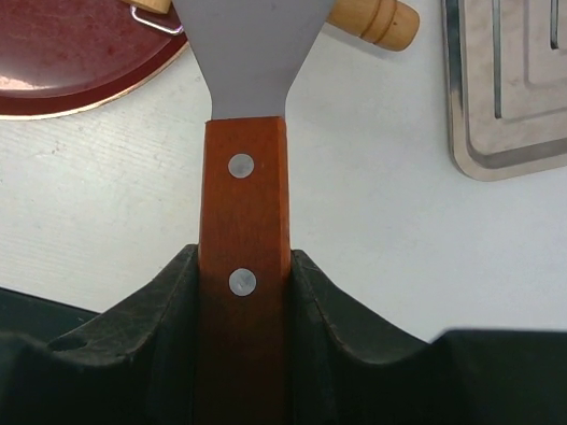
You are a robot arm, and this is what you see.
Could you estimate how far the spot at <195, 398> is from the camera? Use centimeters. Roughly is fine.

11

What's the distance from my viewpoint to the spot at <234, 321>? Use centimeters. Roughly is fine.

12

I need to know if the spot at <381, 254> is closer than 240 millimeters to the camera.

no

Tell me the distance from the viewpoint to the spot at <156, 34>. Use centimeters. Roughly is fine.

30

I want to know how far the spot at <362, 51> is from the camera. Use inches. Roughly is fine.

13

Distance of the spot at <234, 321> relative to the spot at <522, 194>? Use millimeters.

355

